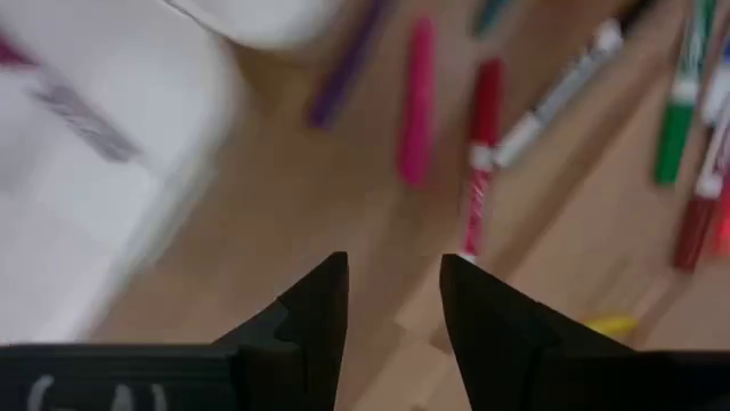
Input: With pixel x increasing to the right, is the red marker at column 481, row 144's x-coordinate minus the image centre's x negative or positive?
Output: Positive.
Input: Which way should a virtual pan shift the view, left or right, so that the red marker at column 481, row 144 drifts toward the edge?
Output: Left.
